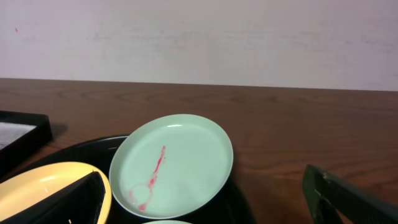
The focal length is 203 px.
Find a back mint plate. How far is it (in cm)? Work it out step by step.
Pixel: (171, 164)
Opposite edges: (112, 186), (231, 146)
Apparent size = sqrt((231 - 112)^2 + (186 - 146)^2) = 126 px
True size ≈ 17.8 cm
Depth = focal length * true size / apparent size = 203 * 17.8 / 126 = 28.7 cm
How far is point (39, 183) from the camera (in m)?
0.295
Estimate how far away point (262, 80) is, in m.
0.603
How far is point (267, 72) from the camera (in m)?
0.589
